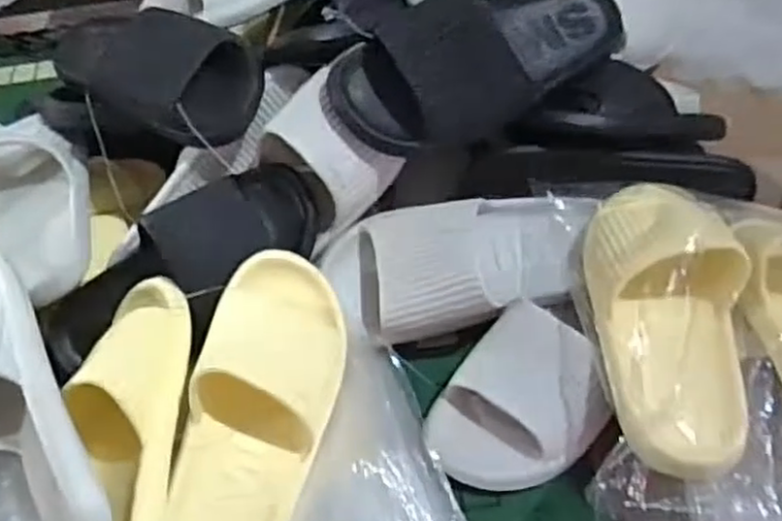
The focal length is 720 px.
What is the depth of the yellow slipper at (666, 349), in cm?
55.6
